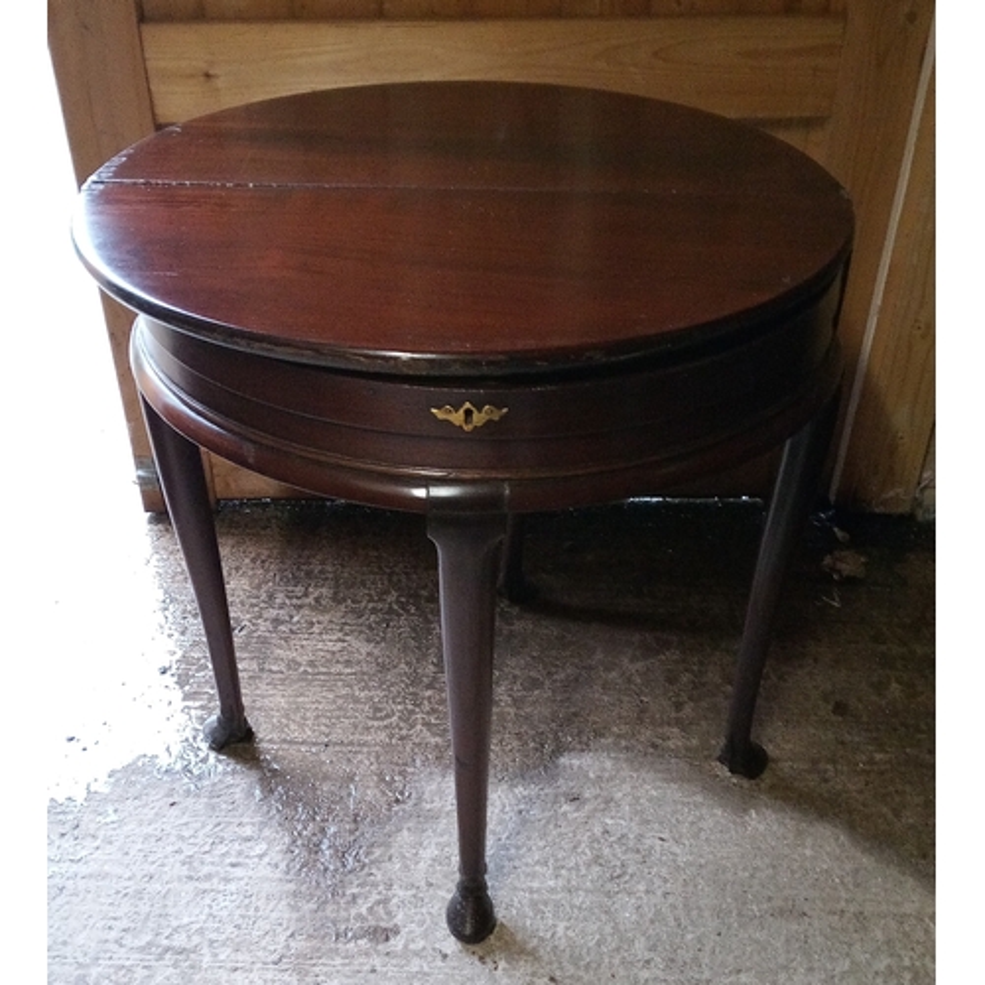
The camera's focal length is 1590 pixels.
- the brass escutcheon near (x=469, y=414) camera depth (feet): 5
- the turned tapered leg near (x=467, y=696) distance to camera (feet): 5
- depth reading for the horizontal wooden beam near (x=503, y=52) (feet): 7
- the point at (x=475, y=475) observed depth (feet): 5
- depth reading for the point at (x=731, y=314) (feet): 5
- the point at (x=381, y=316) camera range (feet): 5
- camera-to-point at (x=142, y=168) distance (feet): 6
